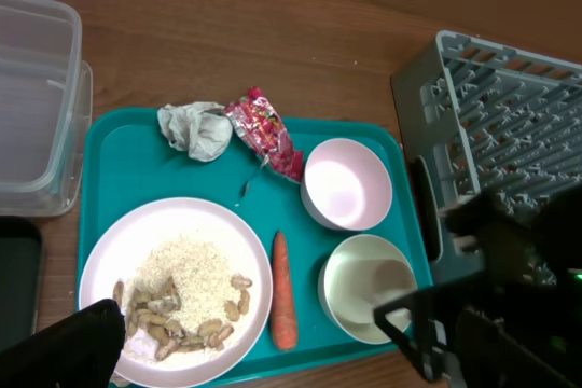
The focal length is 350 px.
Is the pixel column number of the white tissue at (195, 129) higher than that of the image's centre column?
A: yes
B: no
B
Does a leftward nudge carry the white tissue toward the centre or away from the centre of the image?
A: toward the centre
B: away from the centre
B
